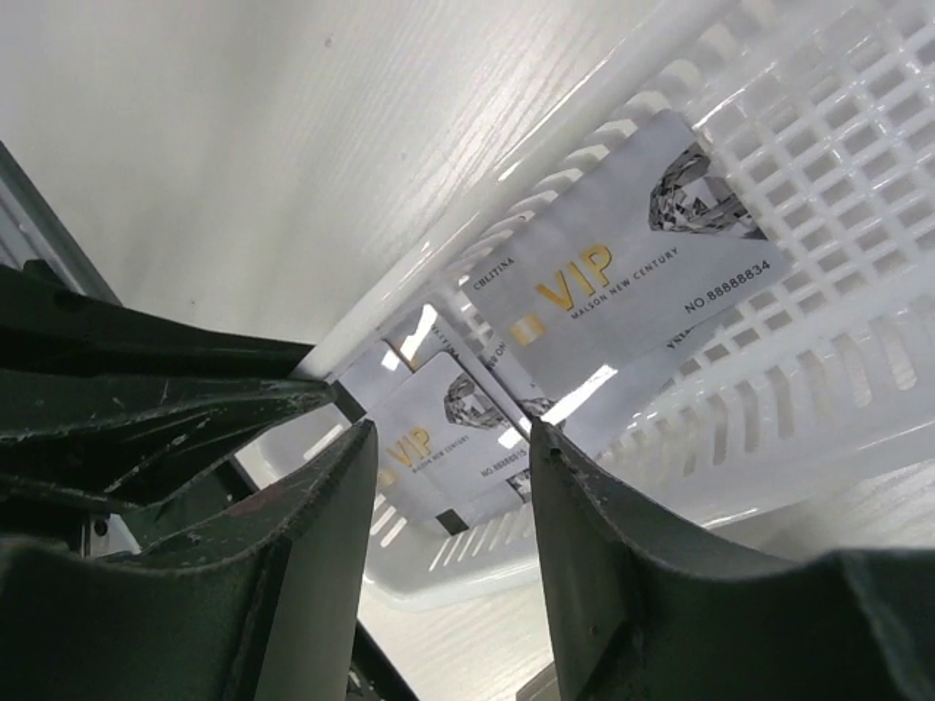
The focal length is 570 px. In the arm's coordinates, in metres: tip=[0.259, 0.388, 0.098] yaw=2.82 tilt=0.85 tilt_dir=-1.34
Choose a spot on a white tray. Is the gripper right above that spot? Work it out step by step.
White tray: pixel (810, 95)
Going straight down, the gripper lands at: (538, 389)
Gap right in the picture: about 0.073 m
Gap up in the picture: about 0.092 m
Picture right, in the arm's axes = (cos(yaw), sin(yaw)) = (cos(2.82), sin(2.82)) = (-0.949, 0.316)
Picture up, in the arm's axes = (-sin(yaw), cos(yaw)) = (-0.316, -0.949)
Move = gap right * picture right + gap up * picture up = 0.073 * (-0.949, 0.316) + 0.092 * (-0.316, -0.949) = (-0.098, -0.064) m
New position = tip + move = (0.259, 0.388) + (-0.098, -0.064) = (0.161, 0.324) m
Distance to move = sqrt((-0.098)^2 + (-0.064)^2) = 0.117 m
Lined up (within 0.02 m)? 0.117 >= 0.02, so no
